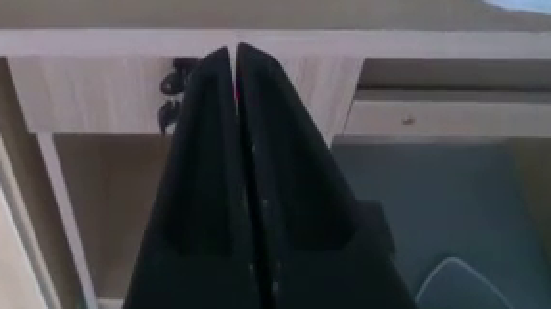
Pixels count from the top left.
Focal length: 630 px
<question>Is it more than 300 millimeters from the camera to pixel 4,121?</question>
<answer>yes</answer>
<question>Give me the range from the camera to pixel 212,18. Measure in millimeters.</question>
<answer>about 464 millimeters</answer>
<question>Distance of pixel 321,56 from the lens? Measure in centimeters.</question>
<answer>about 50.8 centimeters</answer>
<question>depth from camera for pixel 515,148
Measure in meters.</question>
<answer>about 1.265 meters</answer>
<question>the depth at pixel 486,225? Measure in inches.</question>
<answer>about 47.1 inches</answer>
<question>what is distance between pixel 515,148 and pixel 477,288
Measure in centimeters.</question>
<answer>about 29.1 centimeters</answer>
